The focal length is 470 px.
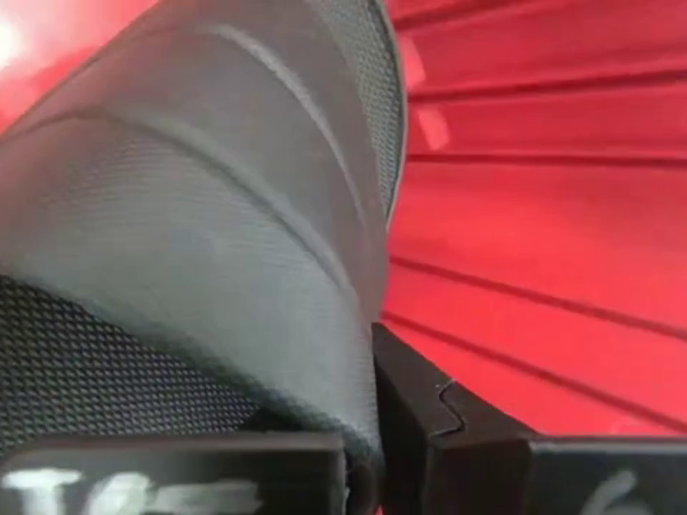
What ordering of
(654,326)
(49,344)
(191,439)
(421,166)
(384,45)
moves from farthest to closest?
(421,166) > (654,326) > (384,45) > (49,344) > (191,439)

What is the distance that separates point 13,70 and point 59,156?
125 mm

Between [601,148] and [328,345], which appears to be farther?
[601,148]

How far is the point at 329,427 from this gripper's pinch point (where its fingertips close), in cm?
4.9

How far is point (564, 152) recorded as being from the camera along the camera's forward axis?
0.566 ft

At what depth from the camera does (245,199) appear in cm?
7.2

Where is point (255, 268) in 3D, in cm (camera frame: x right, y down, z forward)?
(-1.3, 0.2, 6.7)

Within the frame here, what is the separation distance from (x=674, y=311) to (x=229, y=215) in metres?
0.145

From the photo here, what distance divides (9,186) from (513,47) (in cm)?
15.4

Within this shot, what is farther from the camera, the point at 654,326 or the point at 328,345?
the point at 654,326

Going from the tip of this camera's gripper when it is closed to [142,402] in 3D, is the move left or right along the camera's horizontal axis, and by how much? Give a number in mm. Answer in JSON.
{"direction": "left", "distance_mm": 46}

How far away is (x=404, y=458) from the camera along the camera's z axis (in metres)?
0.069

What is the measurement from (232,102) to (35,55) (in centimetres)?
12.6

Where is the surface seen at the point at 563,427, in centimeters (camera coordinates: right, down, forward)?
(6.8, 5.3, 14.9)

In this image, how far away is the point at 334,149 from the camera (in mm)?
96

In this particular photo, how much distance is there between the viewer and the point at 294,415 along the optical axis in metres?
0.060

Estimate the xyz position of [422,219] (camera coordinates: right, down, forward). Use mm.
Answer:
(37, -18, 224)

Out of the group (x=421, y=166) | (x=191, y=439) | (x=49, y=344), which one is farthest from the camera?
(x=421, y=166)

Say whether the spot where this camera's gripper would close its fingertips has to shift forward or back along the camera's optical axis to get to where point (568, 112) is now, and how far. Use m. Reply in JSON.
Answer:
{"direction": "forward", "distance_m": 0.053}

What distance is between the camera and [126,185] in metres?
0.062

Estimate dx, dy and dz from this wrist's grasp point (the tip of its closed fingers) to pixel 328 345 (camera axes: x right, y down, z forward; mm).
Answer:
(-5, -6, -39)

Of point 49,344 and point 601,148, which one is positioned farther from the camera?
point 601,148

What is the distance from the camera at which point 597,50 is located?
14.3cm

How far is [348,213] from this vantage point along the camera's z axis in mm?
93

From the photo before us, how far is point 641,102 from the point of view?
0.145m

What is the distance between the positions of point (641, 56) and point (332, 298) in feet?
0.402

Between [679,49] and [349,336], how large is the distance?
0.124 meters
